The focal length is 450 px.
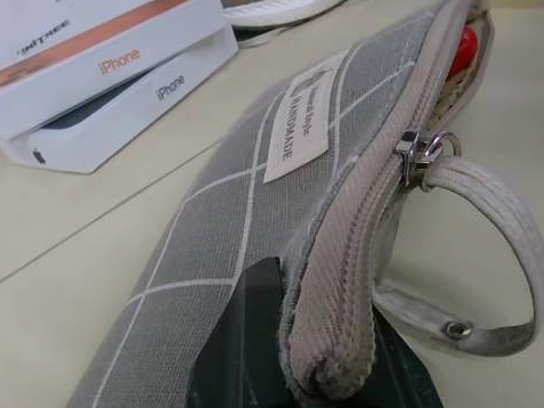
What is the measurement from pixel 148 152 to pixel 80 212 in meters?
0.060

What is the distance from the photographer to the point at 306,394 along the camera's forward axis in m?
0.058

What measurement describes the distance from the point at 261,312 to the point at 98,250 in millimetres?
157

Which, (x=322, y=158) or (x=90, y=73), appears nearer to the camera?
(x=322, y=158)

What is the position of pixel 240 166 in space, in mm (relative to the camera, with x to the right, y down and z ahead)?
(-11, -12, 153)

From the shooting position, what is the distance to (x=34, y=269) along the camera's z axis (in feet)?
0.666

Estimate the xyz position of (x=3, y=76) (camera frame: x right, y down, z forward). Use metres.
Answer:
(-0.183, -0.087, 0.303)

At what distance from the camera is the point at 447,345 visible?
11.0 centimetres

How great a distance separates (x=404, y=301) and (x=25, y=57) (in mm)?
372

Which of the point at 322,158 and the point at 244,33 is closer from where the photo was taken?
the point at 322,158

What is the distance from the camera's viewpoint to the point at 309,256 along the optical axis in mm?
70

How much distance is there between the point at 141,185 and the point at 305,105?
0.126 m

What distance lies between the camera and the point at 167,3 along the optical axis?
0.339 meters

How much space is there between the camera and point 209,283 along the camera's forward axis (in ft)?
0.399

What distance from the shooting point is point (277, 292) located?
72 millimetres

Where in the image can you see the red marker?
(468, 43)

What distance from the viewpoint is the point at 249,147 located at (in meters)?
0.157

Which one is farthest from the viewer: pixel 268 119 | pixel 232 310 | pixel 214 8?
pixel 214 8
